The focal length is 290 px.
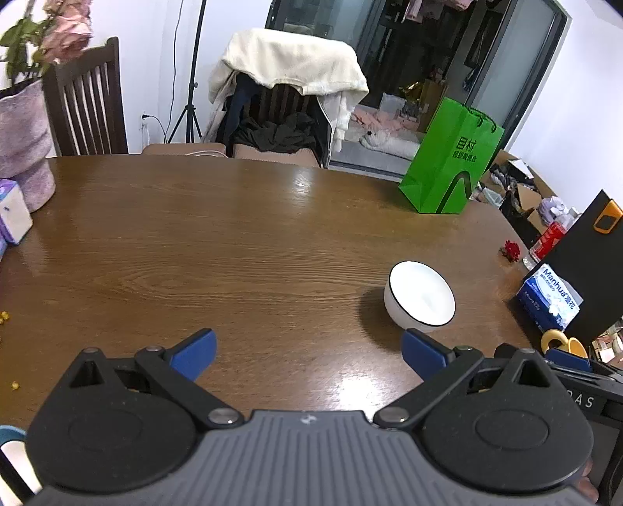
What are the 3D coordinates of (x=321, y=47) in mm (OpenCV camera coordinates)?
(51, -906, 1006)

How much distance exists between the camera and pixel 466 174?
61.1cm

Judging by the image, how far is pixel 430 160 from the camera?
59.8cm

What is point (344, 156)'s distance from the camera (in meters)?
2.470

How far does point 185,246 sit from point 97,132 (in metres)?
0.719

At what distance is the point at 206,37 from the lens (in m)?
1.139

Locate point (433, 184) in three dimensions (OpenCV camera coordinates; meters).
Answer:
(0.282, -0.169, 0.605)

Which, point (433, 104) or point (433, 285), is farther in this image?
point (433, 104)

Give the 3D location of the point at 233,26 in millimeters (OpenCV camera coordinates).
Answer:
(-418, -1277, 1177)

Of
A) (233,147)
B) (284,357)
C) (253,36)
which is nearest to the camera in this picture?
(284,357)

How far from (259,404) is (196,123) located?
1.663 metres

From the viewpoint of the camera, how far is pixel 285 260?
17.76 inches

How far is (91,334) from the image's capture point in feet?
0.923

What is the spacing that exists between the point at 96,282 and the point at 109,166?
31.2 cm

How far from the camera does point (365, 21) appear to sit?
1393mm

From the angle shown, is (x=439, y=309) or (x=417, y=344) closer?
(x=417, y=344)

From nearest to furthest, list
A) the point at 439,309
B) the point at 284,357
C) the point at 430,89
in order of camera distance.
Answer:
the point at 284,357 < the point at 439,309 < the point at 430,89

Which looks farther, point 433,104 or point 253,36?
point 433,104

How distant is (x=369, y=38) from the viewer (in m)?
1.483

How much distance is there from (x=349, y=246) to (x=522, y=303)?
1.444 feet

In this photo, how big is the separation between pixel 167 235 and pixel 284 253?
0.190 metres

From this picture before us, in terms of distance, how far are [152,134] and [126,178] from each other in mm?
1115

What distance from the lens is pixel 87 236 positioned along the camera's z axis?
37.1 cm
